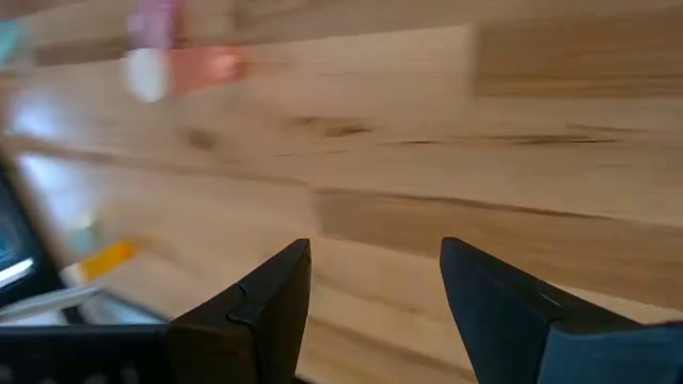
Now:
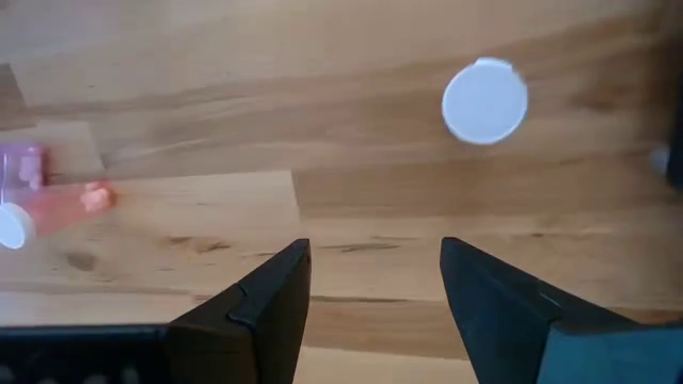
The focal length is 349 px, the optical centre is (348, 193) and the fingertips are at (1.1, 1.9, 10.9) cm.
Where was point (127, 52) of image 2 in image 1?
out of view
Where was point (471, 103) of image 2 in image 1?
out of view
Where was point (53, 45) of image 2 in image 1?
out of view
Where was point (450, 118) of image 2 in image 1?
out of view
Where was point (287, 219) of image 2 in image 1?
[450, 96]
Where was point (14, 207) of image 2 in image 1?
[153, 51]
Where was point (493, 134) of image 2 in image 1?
out of view
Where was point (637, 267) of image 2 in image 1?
out of view
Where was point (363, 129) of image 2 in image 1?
out of view
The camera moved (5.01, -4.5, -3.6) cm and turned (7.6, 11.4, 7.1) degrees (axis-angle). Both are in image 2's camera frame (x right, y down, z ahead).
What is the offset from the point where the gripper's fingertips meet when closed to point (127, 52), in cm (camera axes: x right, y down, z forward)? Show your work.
Match in image 1: out of view, so can't triangulate
Depth ≈ 21.1 cm
Right of the camera ≈ -13.6 cm
Down from the camera ≈ -8.6 cm
Offset = (right, down, depth) - fingertips = (-13.6, -8.6, 21.1) - (1.1, 1.9, 10.9) = (-14.7, -10.5, 10.2) cm
Between the fingers? no
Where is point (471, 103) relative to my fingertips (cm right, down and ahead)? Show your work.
Match in image 1: out of view, so can't triangulate
Depth ≈ 10.8 cm
Right of the camera = (x - centre x) · depth / focal length = (471 - 348) · 10.8 / 349 = 3.8 cm
Down from the camera = (y - centre y) · depth / focal length = (103 - 193) · 10.8 / 349 = -2.8 cm
Offset = (right, down, depth) - fingertips = (3.8, -2.8, 10.8) - (1.1, 1.9, 10.9) = (2.7, -4.7, -0.1) cm
Between the fingers? no
